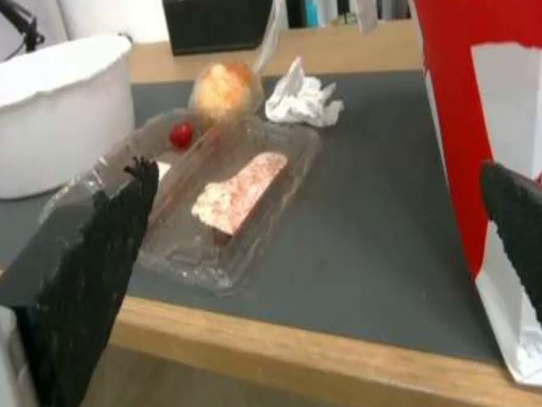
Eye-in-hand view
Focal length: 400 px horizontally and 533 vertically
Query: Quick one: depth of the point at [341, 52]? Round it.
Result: 27 inches.
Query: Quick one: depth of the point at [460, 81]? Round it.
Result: 8 inches.
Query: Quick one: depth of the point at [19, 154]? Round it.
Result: 18 inches.
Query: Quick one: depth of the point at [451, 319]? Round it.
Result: 10 inches.
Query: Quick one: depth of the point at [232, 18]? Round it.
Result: 31 inches.
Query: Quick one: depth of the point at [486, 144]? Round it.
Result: 7 inches.
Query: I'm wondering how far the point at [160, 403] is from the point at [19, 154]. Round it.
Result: 37 inches.
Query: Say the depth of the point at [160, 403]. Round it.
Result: 49 inches.
